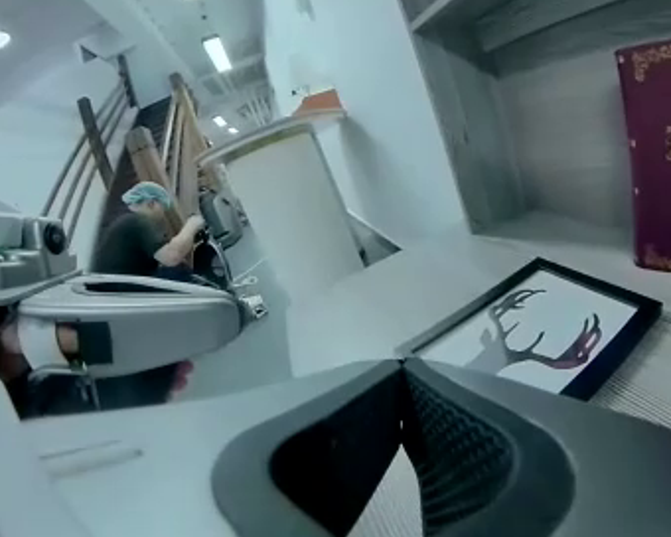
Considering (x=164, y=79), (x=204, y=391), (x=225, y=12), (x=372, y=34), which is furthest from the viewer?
(x=164, y=79)

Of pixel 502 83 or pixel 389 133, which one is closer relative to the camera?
pixel 502 83

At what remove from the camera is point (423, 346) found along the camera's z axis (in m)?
0.277

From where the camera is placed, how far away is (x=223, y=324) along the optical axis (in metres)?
0.145

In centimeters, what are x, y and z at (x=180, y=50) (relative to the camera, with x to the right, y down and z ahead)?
(-205.2, -253.6, 301.5)

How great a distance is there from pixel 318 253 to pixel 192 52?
12.666 feet

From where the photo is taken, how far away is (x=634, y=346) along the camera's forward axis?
0.159 metres

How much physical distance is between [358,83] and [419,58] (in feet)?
2.385

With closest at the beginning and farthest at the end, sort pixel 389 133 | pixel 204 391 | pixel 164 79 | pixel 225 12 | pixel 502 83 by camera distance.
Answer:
pixel 502 83, pixel 389 133, pixel 204 391, pixel 225 12, pixel 164 79

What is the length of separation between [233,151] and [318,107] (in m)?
0.390

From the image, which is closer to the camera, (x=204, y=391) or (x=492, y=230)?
(x=492, y=230)

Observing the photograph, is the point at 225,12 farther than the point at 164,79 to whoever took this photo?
No

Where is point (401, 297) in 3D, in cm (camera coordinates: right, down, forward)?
(8.5, 3.9, 38.5)

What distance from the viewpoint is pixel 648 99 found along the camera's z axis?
133mm

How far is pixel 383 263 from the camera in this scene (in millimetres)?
492

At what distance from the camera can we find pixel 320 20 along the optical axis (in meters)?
1.014

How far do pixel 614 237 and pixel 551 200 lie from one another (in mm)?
137

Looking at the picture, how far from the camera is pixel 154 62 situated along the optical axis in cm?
292.9

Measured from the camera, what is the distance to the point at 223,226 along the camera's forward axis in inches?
132.22

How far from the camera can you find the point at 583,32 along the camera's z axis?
19.6 centimetres

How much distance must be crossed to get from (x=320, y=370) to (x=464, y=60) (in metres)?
0.466

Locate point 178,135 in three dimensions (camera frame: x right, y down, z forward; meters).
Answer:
(-1.730, -1.341, 2.932)

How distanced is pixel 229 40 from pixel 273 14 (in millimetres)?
1813
